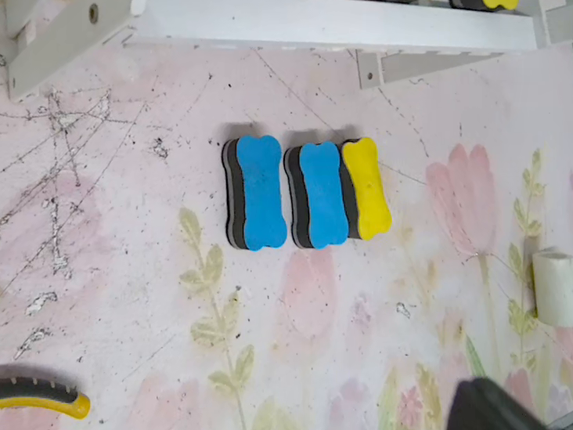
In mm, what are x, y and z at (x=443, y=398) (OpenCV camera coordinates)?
(126, 139, 508)

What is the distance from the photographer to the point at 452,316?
51.9cm

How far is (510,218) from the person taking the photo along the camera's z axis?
0.585m

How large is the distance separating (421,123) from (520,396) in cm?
26.6

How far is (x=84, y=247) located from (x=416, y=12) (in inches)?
8.64

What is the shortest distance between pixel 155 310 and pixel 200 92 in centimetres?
13.7

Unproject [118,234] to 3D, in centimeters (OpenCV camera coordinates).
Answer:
(-10.4, 1.1, 31.6)

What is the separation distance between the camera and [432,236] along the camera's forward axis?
19.91 inches

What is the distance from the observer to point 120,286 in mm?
318

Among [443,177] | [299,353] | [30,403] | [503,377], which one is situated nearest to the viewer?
[30,403]

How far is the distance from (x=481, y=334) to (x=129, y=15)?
47.8cm

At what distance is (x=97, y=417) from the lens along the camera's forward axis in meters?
0.311

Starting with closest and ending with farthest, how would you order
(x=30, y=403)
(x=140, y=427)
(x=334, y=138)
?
(x=30, y=403), (x=140, y=427), (x=334, y=138)

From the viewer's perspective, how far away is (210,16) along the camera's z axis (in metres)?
0.191

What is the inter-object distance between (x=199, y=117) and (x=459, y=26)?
6.61 inches

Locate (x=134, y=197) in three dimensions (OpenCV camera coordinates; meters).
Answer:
(-0.096, -0.011, 0.322)

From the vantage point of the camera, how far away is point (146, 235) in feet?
1.078

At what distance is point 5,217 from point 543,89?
0.590 meters

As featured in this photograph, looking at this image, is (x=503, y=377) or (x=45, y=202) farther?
(x=503, y=377)

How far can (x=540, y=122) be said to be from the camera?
2.074 ft

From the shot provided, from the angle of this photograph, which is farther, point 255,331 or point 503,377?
point 503,377

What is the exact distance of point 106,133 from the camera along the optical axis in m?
0.309

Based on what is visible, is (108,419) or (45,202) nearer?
(45,202)
